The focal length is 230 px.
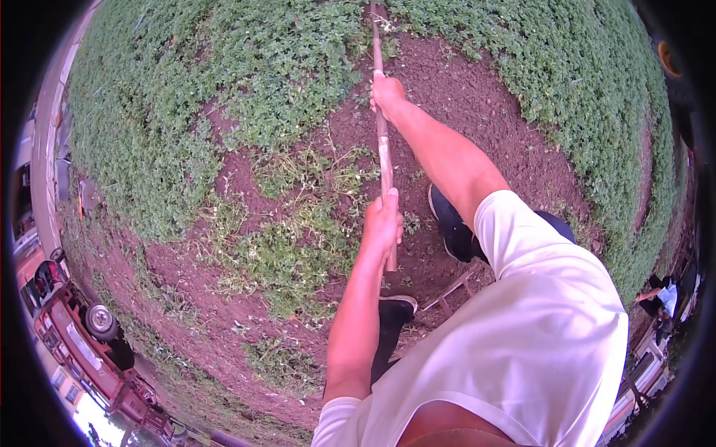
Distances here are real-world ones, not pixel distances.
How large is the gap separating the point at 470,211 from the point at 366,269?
0.190m

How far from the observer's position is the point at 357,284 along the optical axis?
0.373 metres

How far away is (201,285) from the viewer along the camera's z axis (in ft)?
2.883

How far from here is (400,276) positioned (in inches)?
31.36

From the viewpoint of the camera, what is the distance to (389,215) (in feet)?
1.296

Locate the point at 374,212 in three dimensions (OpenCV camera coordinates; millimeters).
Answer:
(18, -16, 400)

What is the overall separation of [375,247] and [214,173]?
570mm

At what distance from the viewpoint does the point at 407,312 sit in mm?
743

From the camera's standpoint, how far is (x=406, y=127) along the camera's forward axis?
37.2 cm

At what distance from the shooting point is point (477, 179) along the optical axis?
0.280 m

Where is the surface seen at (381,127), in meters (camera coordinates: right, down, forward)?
(0.036, -0.188, 0.432)

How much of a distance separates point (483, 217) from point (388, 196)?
201 millimetres

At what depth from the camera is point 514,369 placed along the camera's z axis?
0.129 metres

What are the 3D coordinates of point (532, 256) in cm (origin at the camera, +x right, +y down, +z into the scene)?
(15.9, 3.3, 17.1)

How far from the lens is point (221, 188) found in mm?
699

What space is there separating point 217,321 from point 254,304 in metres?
0.365

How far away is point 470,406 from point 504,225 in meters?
0.181
